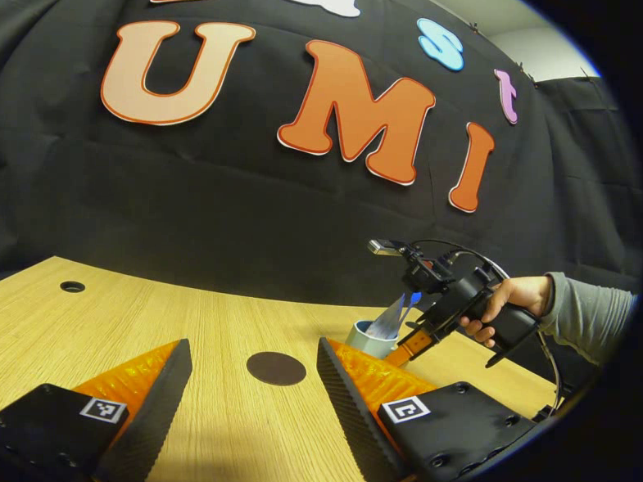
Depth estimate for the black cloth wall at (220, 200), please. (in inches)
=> 19.9 inches
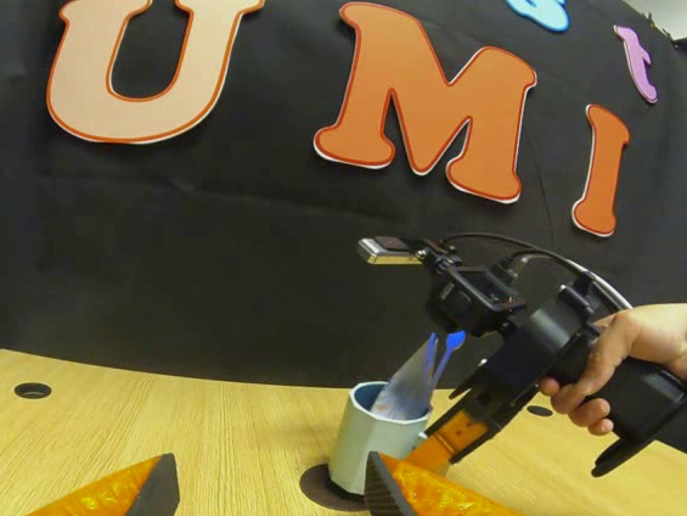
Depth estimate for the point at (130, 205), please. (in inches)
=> 19.0 inches
